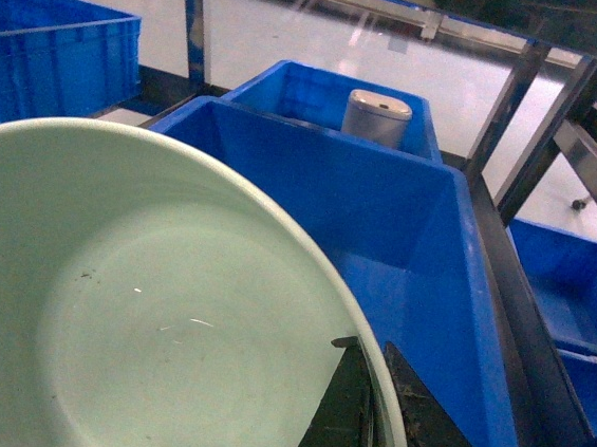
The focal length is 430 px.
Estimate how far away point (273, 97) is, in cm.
84.6
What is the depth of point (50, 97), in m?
0.718
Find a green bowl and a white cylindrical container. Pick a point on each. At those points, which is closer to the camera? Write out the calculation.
Green bowl: at (146, 333), depth ≈ 11.5 cm
White cylindrical container: at (375, 113), depth ≈ 82.7 cm
Comparison: 11.5 < 82.7
Answer: green bowl
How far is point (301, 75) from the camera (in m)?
0.914
